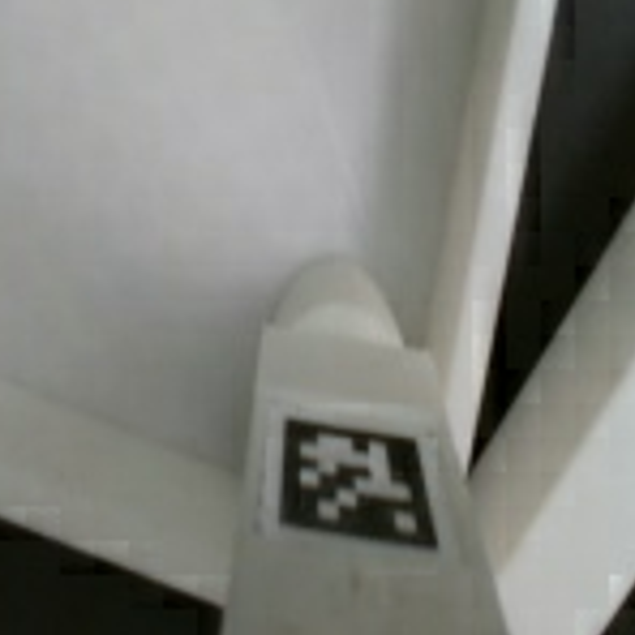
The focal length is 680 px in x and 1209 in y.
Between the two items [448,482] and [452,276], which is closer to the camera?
[448,482]

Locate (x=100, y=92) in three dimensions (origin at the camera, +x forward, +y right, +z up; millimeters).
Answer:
(150, -48, 28)

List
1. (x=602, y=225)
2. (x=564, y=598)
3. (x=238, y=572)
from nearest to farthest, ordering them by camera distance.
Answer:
(x=238, y=572) < (x=564, y=598) < (x=602, y=225)

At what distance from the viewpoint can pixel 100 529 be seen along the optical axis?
0.447 feet

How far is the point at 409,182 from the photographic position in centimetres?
15.1

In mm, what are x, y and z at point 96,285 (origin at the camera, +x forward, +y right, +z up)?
(156, -51, 4)

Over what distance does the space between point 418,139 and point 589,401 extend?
0.047 m

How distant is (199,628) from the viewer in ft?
0.557

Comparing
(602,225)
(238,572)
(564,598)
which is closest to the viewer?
(238,572)

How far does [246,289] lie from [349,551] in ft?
0.261

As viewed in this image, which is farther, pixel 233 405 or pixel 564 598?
pixel 233 405

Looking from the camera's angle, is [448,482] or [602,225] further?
[602,225]

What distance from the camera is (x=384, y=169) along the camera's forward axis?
151mm

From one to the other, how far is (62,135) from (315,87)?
0.186 feet

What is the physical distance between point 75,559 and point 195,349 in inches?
1.78

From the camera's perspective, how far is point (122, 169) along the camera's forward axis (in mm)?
152

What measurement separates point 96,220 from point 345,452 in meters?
0.082

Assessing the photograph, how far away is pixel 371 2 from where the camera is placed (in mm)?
147

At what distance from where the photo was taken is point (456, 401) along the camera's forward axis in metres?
0.131

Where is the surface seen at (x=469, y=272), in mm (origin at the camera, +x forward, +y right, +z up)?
(129, 29, 5)

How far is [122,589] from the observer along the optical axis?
16.9 centimetres

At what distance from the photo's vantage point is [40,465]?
14.0 centimetres

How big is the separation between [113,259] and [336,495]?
8.5 cm
